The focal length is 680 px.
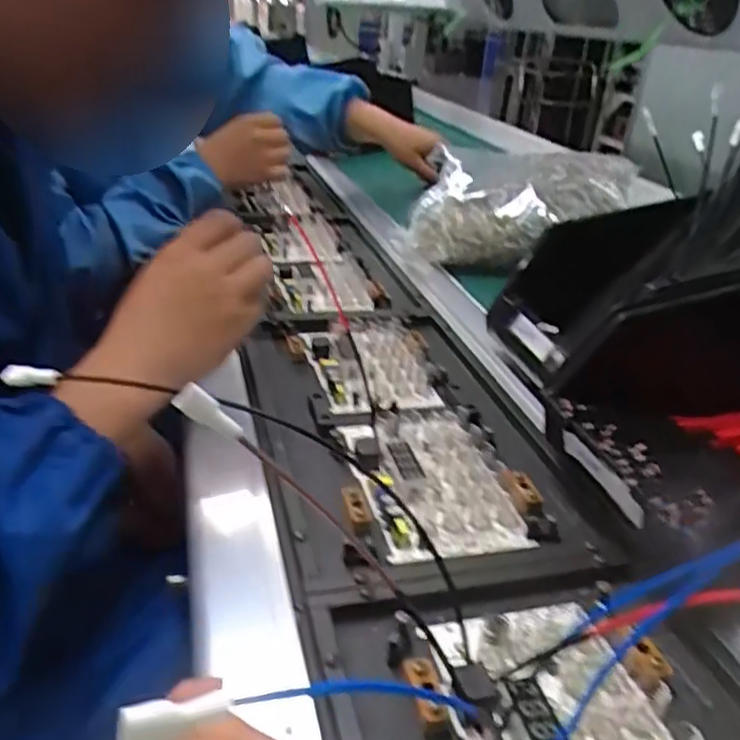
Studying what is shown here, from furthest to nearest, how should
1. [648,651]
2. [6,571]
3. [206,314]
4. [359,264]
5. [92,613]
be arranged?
[359,264], [92,613], [206,314], [6,571], [648,651]

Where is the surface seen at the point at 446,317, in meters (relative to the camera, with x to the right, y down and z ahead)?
(0.077, -0.053, 0.689)

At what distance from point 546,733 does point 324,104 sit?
1.01 meters

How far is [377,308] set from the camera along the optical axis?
2.253ft

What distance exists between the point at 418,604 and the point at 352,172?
1020 mm

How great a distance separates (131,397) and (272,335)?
0.611 ft

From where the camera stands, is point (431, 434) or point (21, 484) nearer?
point (21, 484)

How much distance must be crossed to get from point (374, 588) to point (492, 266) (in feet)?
1.72

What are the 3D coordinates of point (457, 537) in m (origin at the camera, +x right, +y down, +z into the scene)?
(0.052, 0.099, 0.405)

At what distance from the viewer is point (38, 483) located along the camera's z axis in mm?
391

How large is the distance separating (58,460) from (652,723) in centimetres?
34.0

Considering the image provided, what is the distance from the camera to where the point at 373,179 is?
4.061 feet

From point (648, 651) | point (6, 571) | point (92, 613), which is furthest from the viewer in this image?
point (92, 613)

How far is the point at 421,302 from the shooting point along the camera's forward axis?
2.285ft

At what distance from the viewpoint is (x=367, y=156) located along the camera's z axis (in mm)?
1219

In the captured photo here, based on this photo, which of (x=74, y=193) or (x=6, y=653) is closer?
(x=6, y=653)

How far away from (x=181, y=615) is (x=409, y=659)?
26.8 centimetres

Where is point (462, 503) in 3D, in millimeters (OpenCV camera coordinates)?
(58, 84, 429)

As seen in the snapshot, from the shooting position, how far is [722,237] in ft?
1.86

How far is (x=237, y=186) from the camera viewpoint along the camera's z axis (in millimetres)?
965

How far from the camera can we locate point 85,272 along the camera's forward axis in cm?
79.9

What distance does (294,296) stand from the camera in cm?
69.9
